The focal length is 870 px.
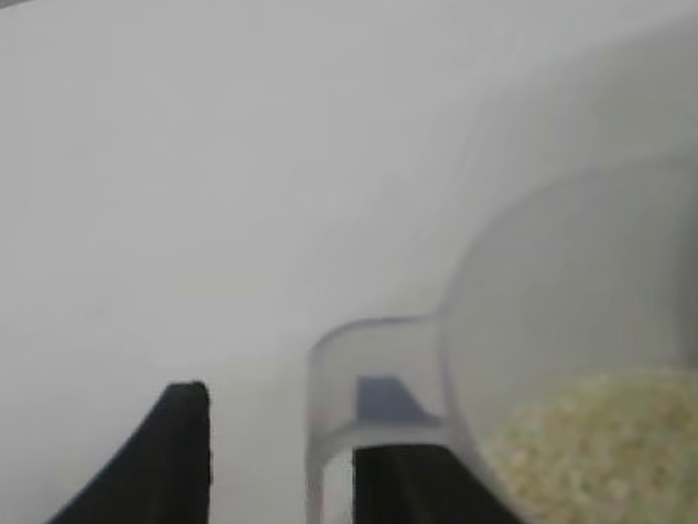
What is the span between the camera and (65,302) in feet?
0.726

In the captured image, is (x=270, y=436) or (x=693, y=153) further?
(x=693, y=153)

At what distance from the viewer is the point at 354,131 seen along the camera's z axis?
0.876ft

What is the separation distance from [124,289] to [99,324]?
0.042ft

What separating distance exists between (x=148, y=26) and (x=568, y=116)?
0.155m

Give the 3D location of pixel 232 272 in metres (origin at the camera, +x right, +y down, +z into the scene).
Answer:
(-0.030, 0.003, 0.227)

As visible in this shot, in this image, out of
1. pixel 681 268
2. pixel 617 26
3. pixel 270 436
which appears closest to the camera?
pixel 270 436

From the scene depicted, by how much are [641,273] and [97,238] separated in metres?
0.142

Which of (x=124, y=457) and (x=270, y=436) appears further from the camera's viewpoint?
(x=270, y=436)

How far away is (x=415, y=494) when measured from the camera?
9.2 centimetres

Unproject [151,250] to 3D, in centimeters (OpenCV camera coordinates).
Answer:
(-5.3, -0.3, 23.4)

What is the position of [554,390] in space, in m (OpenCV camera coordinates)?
(0.045, 0.028, 0.197)

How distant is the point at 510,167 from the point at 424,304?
0.059 m

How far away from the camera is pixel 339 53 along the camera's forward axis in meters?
0.299

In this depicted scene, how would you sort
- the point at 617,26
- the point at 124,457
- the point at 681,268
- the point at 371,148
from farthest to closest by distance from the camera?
the point at 617,26 > the point at 371,148 > the point at 681,268 > the point at 124,457

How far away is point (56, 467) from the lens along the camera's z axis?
187 millimetres

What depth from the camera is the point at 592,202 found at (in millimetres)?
240

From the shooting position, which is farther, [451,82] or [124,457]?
[451,82]

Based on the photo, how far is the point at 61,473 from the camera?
18.6 centimetres

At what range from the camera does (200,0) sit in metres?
0.330

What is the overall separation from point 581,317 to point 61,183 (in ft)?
0.496

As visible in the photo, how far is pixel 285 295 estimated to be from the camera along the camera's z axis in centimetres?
22.0

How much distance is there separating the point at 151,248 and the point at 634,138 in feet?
0.462
